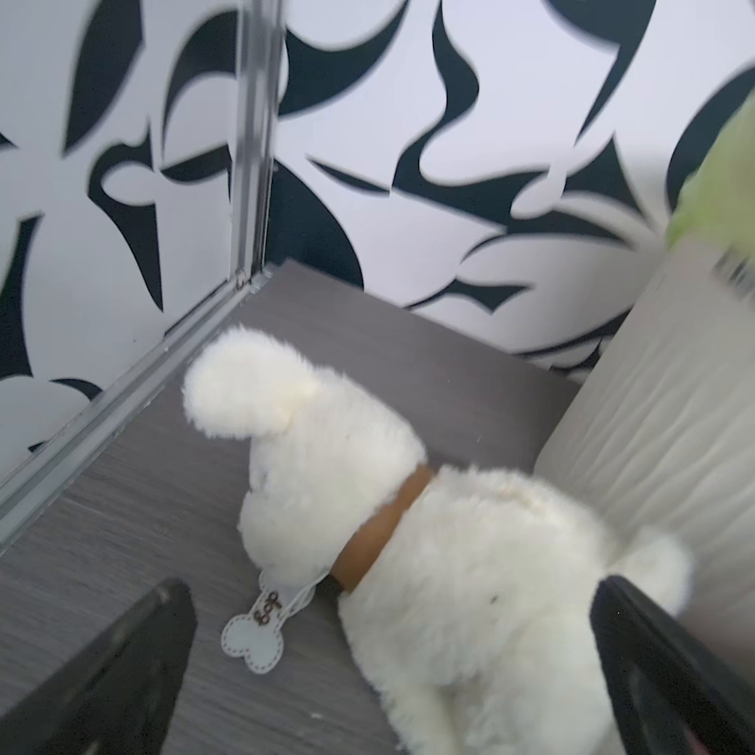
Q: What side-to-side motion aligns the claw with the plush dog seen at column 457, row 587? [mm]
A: 30 mm to the right
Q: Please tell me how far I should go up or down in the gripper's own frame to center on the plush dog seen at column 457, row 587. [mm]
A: 70 mm down
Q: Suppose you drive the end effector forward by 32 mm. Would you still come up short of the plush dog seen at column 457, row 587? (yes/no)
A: yes
